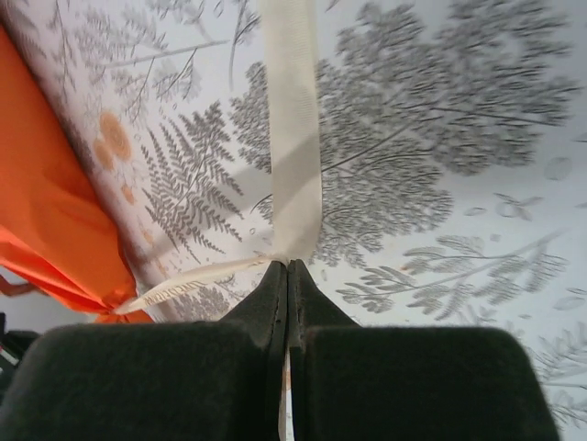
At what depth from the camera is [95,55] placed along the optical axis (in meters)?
0.24

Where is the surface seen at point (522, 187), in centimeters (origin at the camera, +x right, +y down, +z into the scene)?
(7.4, -1.0, 11.7)

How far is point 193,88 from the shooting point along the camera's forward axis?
0.20 metres

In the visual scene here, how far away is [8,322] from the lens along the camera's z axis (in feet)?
2.48

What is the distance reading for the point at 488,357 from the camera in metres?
0.03

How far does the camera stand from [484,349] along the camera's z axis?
0.03 m

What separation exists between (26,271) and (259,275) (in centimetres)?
23.3

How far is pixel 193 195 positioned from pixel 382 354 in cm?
23.3

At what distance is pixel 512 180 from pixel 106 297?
14.29 inches

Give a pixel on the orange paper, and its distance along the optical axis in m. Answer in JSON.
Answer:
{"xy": [50, 211], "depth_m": 0.316}

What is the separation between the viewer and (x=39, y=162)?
12.34 inches

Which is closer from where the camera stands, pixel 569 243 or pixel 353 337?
pixel 353 337

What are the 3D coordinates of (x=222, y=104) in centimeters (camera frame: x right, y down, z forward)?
(-3.8, -6.0, 18.8)

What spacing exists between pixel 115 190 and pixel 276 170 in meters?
0.22

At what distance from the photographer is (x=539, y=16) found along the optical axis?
95 mm

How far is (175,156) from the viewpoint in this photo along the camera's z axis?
24.1 centimetres

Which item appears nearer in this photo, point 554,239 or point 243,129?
point 554,239

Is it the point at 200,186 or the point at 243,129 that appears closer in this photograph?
the point at 243,129
